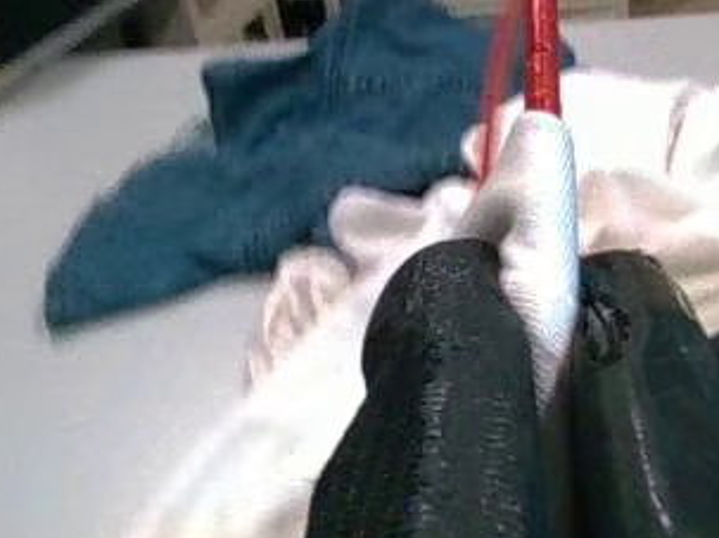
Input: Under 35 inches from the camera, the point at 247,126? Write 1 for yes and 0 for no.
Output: 1
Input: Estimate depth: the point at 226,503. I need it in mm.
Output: The depth of the point at 226,503 is 302 millimeters.
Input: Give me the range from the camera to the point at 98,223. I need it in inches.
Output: From where the picture was taken, the point at 98,223 is about 22.6 inches away.
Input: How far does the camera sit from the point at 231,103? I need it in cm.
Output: The camera is separated from the point at 231,103 by 67.0 centimeters.
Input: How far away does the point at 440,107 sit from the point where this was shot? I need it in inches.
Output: From where the picture was taken, the point at 440,107 is about 22.5 inches away.
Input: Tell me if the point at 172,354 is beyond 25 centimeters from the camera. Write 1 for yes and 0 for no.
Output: 1
